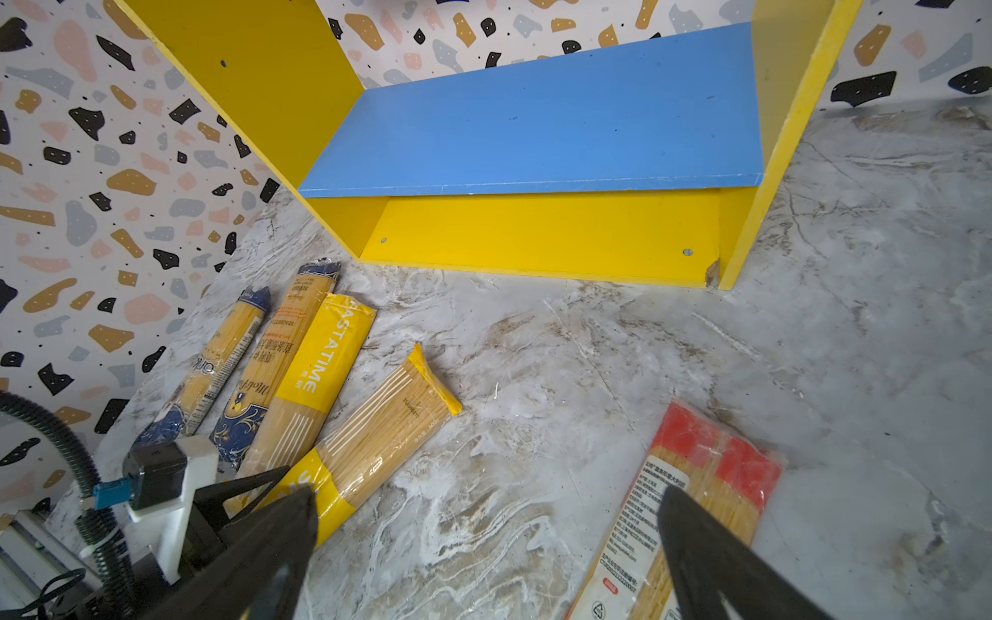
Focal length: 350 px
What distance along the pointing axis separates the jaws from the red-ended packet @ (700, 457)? About 0.132m, forward only.
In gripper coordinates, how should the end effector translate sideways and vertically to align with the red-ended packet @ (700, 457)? To line the gripper up with the red-ended packet @ (700, 457) in its own frame, it should move 0.170m to the right and 0.135m down.
